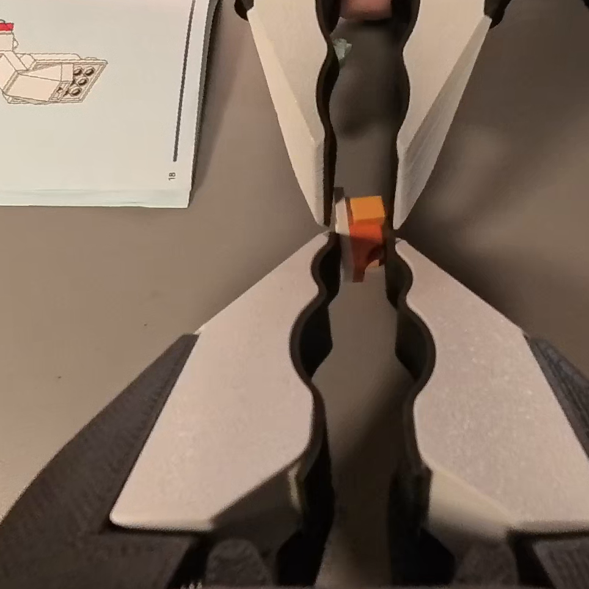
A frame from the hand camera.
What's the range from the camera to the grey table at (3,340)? It's 17.5 centimetres away.
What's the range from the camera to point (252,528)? It's 6.7 centimetres away.
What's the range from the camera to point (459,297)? It's 10.2 centimetres away.
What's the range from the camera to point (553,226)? It's 17.7 centimetres away.
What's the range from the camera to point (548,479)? It's 6.4 centimetres away.
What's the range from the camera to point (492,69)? It's 21.4 centimetres away.
